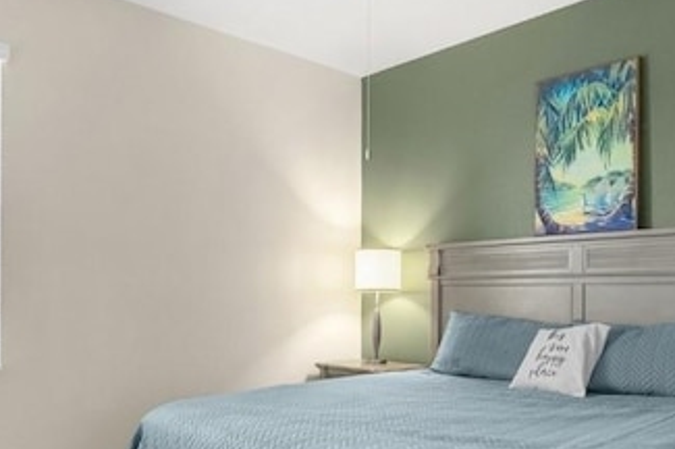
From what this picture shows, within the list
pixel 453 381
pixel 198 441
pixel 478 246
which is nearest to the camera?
pixel 198 441

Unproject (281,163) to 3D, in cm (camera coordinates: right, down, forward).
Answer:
(-33, -36, 421)

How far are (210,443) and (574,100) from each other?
2.44 meters

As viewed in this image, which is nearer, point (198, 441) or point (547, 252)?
point (198, 441)

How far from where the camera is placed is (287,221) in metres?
4.21

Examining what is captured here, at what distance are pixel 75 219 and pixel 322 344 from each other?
1731 millimetres

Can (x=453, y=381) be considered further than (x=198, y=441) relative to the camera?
Yes

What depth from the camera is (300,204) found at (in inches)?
169

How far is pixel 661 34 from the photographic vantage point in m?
3.21

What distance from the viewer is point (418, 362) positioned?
13.8ft

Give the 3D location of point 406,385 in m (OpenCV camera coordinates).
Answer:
(0.31, 0.72, 3.03)

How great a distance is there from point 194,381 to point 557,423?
2.14m

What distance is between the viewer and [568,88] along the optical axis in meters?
3.52

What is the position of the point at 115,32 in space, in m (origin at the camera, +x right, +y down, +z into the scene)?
(-1.09, -0.94, 3.54)

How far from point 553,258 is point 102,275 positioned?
2.25m

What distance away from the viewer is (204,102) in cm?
387

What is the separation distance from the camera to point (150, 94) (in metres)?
3.64

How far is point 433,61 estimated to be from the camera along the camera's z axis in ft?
14.1

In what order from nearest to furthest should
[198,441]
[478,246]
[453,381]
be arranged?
1. [198,441]
2. [453,381]
3. [478,246]

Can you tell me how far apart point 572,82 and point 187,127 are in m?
2.01

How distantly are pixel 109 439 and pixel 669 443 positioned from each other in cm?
257

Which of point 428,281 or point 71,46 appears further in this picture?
point 428,281

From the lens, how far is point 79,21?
342cm
